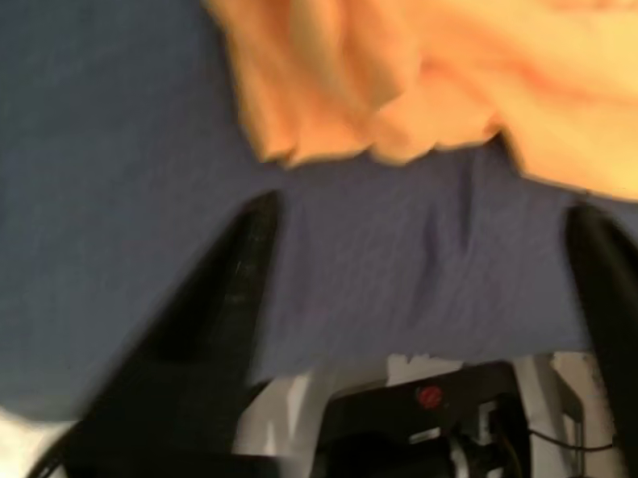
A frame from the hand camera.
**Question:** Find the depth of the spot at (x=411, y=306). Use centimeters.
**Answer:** 23.5 centimeters

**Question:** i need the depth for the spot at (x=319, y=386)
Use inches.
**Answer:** 22.2 inches

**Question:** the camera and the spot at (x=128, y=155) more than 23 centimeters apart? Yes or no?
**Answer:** No

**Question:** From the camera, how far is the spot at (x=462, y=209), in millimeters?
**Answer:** 217 millimeters

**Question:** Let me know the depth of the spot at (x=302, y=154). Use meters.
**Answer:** 0.172 meters

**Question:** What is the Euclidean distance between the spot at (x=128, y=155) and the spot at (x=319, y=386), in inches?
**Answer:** 17.2 inches

